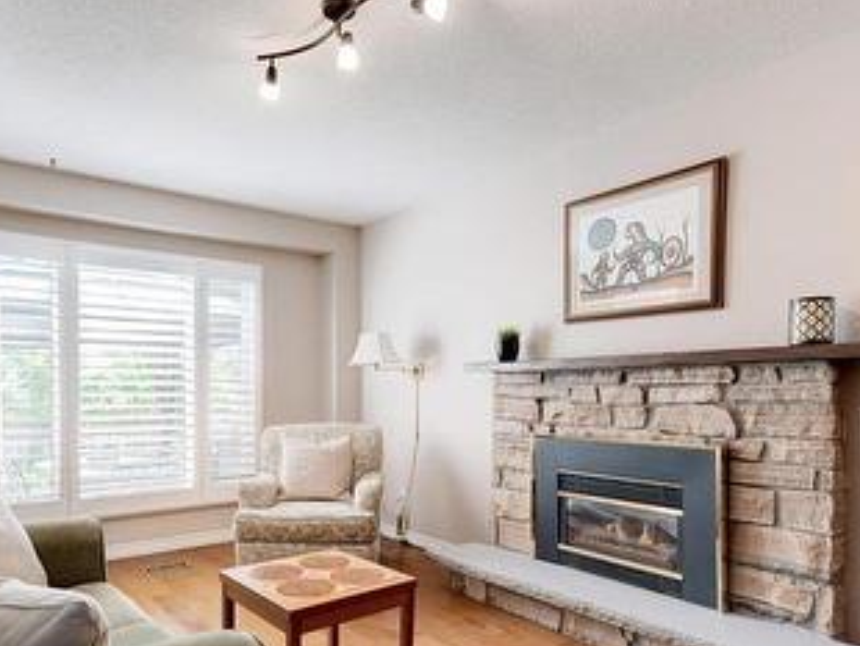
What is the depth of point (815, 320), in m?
2.150
